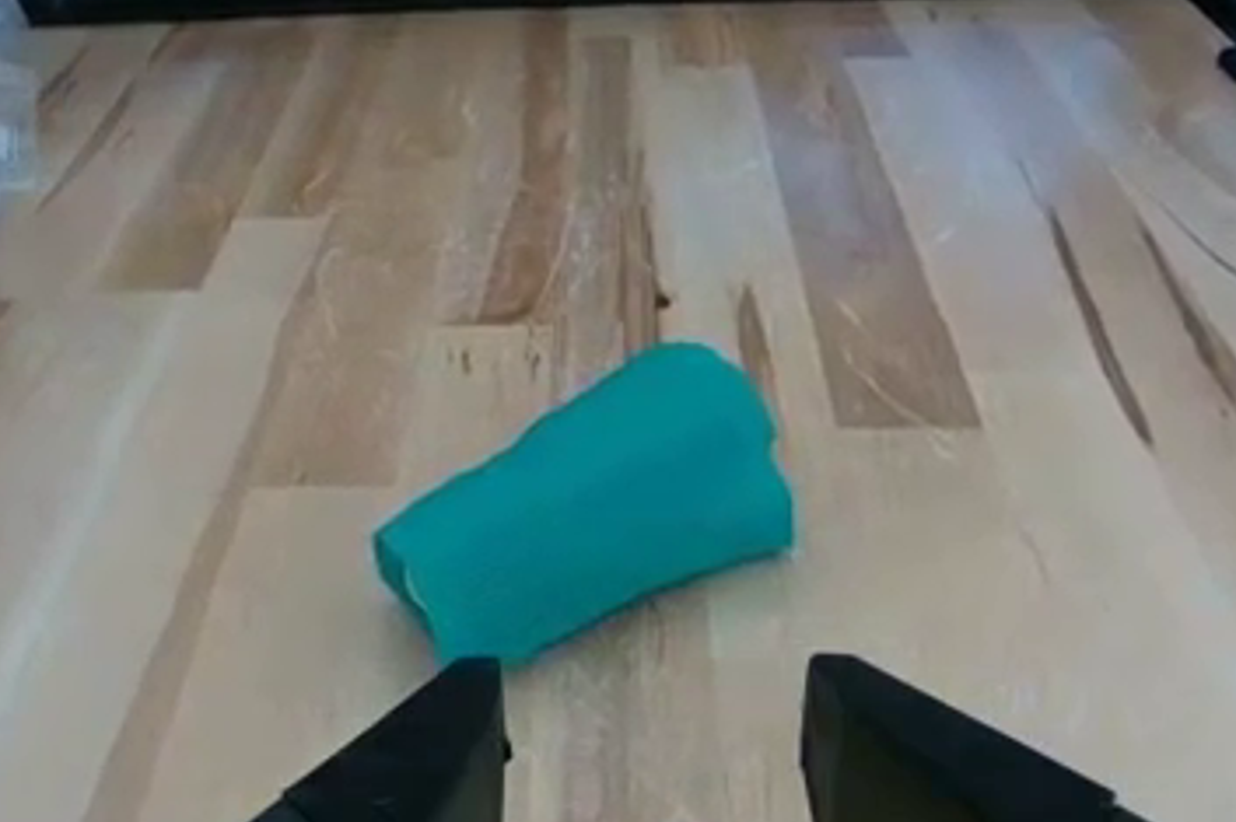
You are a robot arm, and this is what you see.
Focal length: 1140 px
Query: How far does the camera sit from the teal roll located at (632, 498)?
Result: 293 mm.
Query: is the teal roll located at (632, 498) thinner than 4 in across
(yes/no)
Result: Yes.
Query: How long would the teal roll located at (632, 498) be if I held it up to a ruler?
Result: 110 mm.
